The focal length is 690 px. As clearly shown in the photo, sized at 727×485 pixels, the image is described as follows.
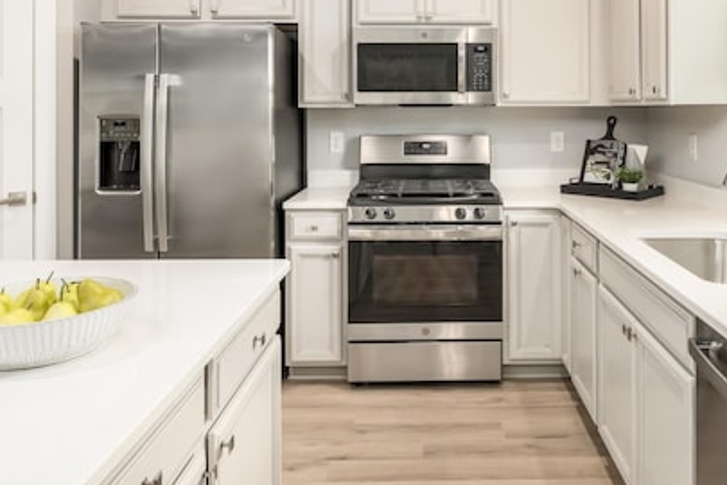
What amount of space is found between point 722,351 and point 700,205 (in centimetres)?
176

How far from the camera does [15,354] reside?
1153 millimetres

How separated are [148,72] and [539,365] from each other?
7.71 feet

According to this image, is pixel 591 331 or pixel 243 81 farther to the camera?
pixel 243 81

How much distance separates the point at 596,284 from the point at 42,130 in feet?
8.31

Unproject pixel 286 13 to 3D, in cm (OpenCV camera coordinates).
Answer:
(-40, -121, 364)

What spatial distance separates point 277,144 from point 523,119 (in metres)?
1.47

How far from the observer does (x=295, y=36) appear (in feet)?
12.4

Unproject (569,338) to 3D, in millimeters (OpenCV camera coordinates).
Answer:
(982, 455, 3239)

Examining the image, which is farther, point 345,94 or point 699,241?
point 345,94

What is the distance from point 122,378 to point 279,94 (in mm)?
2392

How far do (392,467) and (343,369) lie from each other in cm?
96

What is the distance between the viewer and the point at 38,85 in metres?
3.25

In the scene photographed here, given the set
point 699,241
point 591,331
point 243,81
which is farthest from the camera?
point 243,81

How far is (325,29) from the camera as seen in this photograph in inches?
143

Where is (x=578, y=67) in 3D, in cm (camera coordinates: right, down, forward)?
(115, -94, 355)

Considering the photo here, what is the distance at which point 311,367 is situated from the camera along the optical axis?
3585 mm

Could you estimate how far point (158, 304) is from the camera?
5.25 feet

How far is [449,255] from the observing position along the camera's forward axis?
10.9 ft

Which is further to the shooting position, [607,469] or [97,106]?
[97,106]

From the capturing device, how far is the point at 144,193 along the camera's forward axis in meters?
3.27

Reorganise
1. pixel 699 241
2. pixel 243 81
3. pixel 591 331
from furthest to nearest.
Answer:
1. pixel 243 81
2. pixel 591 331
3. pixel 699 241

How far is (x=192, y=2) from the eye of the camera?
3693mm
